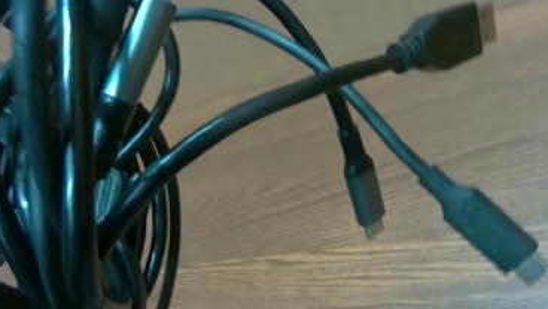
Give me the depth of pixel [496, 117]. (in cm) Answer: Roughly 55.5 centimetres
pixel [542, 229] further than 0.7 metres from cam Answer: No
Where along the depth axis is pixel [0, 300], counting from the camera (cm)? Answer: Roughly 9.0 centimetres
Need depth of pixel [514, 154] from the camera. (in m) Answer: Roughly 0.507 metres
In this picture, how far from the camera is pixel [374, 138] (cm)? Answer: Roughly 64.6 centimetres
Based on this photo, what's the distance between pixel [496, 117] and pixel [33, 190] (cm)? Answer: Roughly 55.7 centimetres
